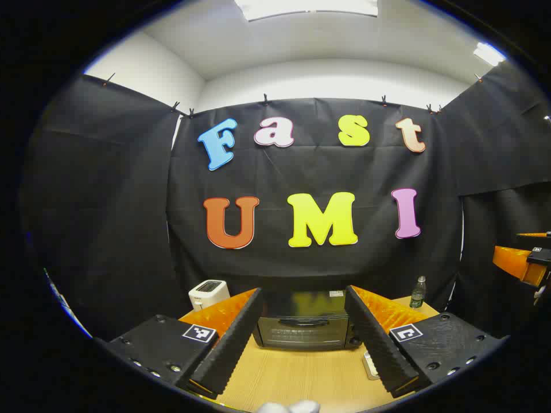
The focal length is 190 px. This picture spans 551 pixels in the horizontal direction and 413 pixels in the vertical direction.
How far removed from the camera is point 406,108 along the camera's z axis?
775mm

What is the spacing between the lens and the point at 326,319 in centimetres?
36.4

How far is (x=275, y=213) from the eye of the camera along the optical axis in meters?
0.848

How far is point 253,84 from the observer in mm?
1081

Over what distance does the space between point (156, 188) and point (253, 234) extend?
2.023 ft

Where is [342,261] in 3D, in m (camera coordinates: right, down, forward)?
(0.299, 0.287, 0.754)

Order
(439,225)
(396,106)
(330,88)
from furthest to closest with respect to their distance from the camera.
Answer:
(330,88) > (396,106) > (439,225)

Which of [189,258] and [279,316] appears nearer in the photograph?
[279,316]

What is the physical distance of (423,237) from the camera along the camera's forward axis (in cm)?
68.1

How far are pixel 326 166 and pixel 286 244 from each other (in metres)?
0.458

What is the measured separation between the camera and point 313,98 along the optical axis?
2.930ft

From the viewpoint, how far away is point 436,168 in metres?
0.683

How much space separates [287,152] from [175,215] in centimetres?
72.3

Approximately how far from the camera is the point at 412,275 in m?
0.674

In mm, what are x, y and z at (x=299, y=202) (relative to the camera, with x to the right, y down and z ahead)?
(111, -23, 837)

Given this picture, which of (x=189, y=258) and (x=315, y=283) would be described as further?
(x=189, y=258)

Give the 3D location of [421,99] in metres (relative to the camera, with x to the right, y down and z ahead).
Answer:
(0.986, -0.909, 0.772)

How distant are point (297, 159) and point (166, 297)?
1.102 m

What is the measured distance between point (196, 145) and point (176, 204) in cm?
40.3

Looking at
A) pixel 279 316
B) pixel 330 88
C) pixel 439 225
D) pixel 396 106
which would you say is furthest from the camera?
pixel 330 88

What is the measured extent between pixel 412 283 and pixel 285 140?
108.5cm

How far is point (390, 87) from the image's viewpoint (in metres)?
0.820

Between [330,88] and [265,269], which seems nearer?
[265,269]
